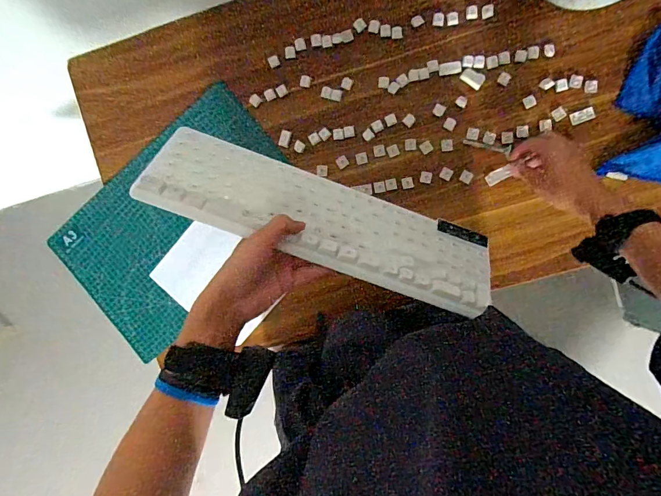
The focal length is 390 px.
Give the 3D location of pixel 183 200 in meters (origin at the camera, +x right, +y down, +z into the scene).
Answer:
(-0.159, -0.051, 0.423)

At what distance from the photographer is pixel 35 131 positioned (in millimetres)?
1700

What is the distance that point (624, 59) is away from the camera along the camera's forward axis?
642 millimetres

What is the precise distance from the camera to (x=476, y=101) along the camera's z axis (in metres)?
0.649

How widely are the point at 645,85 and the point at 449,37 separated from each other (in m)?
0.323

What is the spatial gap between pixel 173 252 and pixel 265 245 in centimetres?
35.5

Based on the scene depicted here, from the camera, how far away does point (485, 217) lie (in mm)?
653

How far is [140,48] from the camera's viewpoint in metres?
0.669

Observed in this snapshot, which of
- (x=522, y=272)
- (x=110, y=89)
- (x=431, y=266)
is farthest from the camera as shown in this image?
(x=110, y=89)

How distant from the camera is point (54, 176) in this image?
1.815 metres

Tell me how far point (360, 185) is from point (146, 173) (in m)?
0.350

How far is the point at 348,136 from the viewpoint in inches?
26.23

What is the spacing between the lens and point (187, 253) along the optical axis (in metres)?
0.700

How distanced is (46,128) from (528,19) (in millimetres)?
1940

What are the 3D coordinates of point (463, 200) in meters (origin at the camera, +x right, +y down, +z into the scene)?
(0.225, -0.080, 0.660)

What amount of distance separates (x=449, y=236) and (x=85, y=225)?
2.112 ft

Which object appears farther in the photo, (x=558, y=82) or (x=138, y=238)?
(x=138, y=238)

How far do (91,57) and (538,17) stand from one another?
0.751 meters

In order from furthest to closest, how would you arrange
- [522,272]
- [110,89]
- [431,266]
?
[110,89] > [522,272] > [431,266]

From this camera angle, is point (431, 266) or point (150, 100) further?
point (150, 100)

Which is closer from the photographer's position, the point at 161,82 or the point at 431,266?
the point at 431,266

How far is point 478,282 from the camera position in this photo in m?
0.469

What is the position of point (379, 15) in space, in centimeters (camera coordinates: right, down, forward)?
(8.1, -38.8, 65.1)
